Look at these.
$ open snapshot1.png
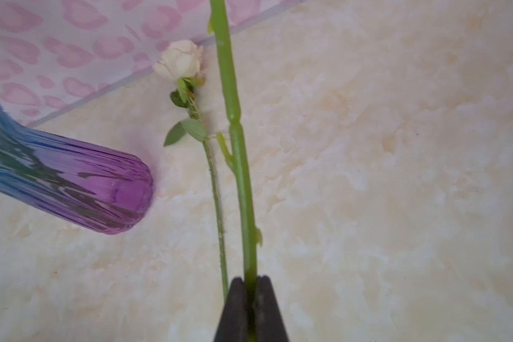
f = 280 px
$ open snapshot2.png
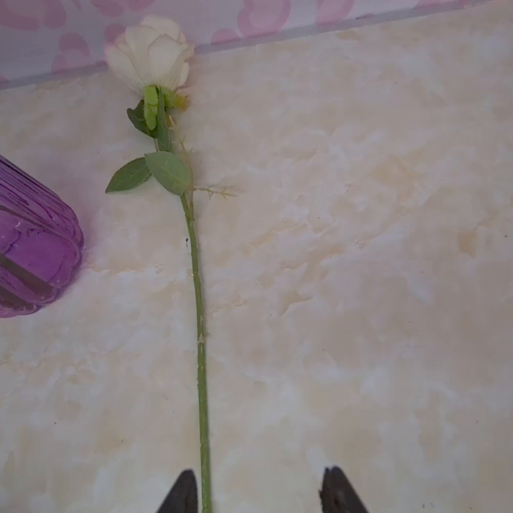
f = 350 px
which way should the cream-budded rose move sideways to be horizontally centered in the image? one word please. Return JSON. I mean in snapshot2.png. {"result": "right"}
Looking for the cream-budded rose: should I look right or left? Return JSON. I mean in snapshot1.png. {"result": "left"}
